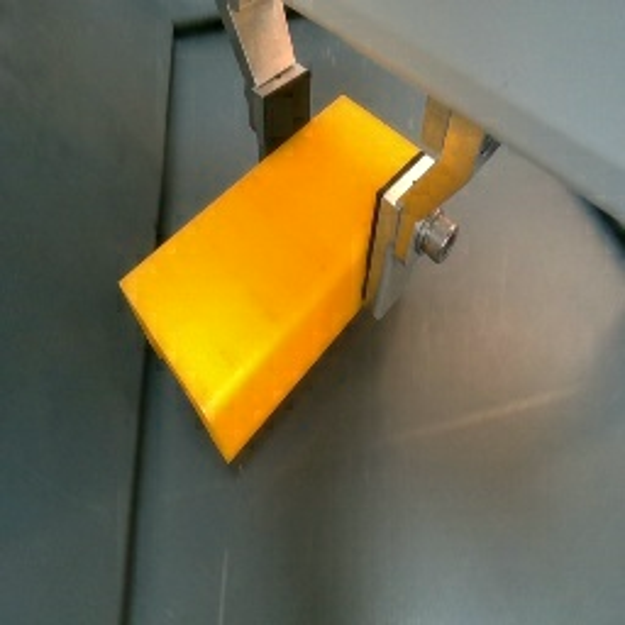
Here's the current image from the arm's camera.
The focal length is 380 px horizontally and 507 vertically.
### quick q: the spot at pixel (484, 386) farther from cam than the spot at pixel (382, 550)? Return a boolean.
True

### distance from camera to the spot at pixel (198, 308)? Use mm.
Roughly 107 millimeters from the viewpoint.

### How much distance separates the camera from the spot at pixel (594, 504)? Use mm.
I'd estimate 122 millimeters.

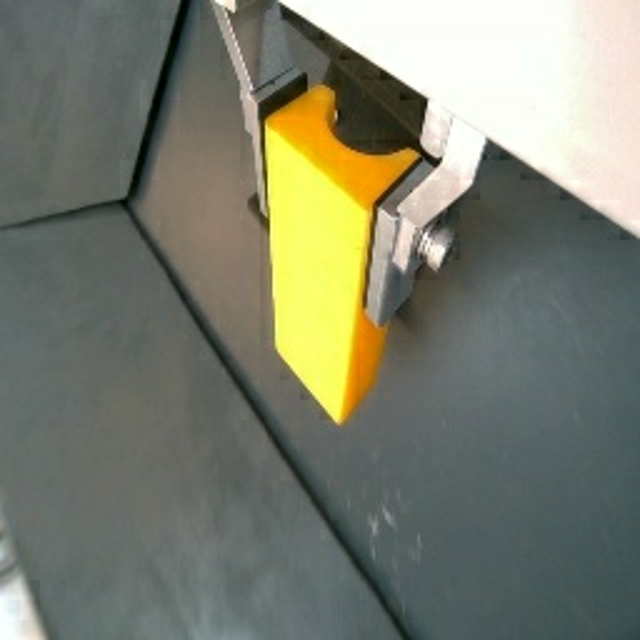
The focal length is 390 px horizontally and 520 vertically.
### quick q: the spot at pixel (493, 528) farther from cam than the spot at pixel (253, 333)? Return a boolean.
False

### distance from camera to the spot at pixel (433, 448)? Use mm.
Roughly 273 millimeters from the viewpoint.

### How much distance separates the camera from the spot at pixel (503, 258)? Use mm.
I'd estimate 239 millimeters.

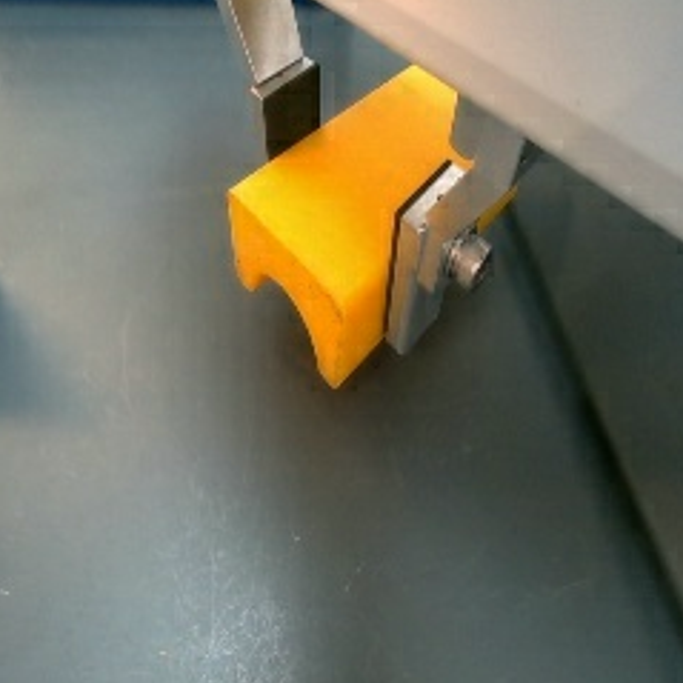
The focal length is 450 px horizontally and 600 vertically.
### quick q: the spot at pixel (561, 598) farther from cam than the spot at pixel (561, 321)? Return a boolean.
False

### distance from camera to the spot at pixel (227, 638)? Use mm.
Roughly 116 millimeters from the viewpoint.

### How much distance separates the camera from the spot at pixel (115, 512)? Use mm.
I'd estimate 127 millimeters.

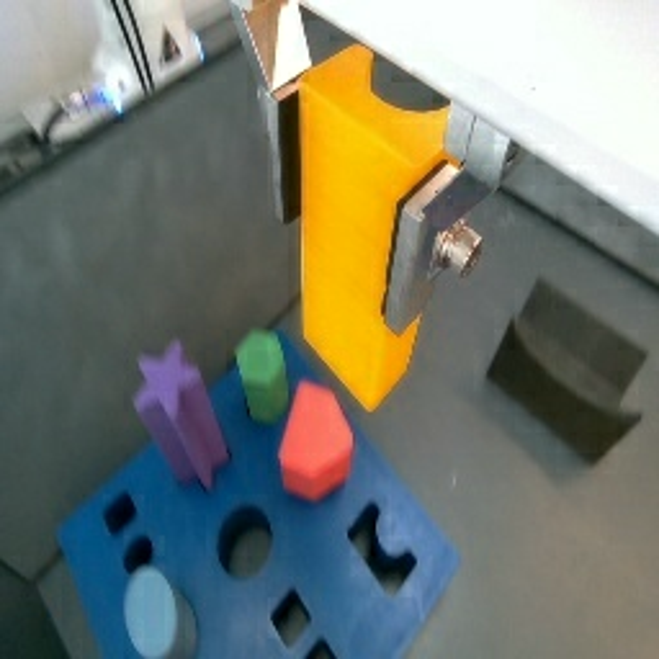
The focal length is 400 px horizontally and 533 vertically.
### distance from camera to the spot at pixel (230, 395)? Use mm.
Roughly 376 millimeters from the viewpoint.

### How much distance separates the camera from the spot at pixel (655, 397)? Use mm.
I'd estimate 429 millimeters.

